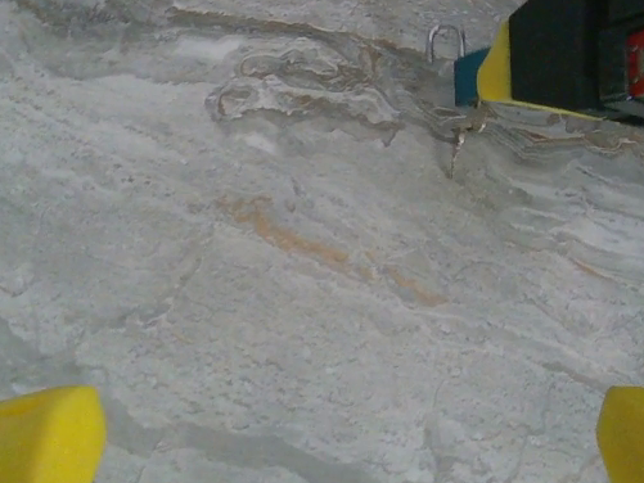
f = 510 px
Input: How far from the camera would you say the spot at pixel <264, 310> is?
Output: Approx. 243 mm
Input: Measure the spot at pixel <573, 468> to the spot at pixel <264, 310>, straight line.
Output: Approx. 166 mm
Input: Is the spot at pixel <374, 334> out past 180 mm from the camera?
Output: Yes
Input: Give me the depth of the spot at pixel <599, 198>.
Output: Approx. 280 mm
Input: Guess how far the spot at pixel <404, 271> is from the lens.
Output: Approx. 256 mm
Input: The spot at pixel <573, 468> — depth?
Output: Approx. 239 mm
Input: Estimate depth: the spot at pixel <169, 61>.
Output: Approx. 273 mm
